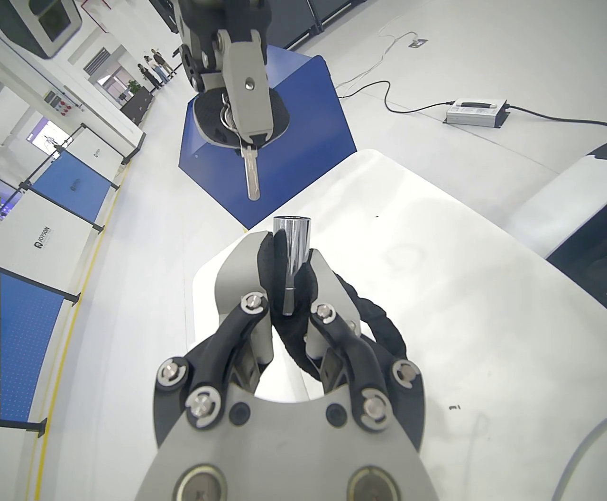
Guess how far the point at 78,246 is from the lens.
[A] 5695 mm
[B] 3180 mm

B

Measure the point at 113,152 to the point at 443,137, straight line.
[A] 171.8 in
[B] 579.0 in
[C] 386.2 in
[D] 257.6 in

D

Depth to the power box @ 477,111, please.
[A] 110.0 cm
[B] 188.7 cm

A

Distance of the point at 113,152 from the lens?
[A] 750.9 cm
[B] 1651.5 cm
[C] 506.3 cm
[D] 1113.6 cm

C

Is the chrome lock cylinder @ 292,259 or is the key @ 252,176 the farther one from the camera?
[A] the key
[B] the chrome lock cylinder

A

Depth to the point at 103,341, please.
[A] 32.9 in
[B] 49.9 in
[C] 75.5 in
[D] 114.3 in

C

